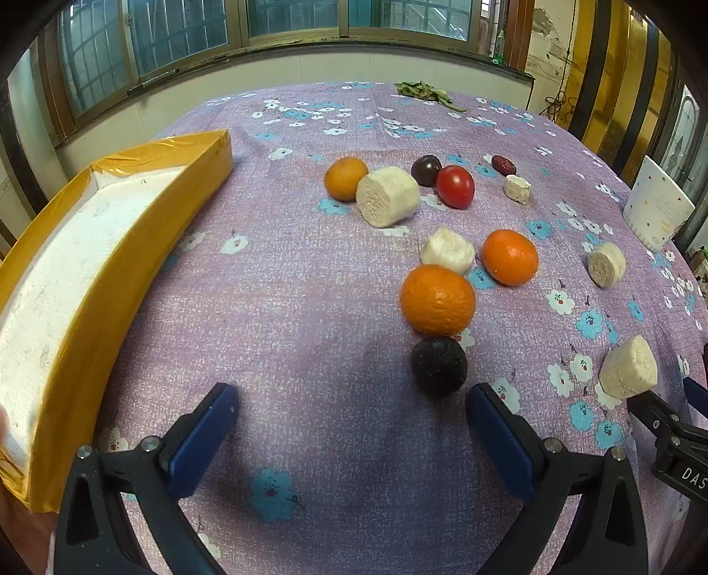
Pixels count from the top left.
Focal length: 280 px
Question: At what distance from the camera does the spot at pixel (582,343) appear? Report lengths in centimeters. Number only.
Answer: 12.2

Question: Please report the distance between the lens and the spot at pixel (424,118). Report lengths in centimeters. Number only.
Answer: 33.4

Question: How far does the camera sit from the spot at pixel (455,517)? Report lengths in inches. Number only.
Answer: 2.9

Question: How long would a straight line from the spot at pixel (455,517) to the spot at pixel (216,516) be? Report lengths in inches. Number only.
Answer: 3.8

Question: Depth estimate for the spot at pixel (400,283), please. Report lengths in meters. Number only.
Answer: 0.146

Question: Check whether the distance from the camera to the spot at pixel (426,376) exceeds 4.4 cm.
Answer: yes

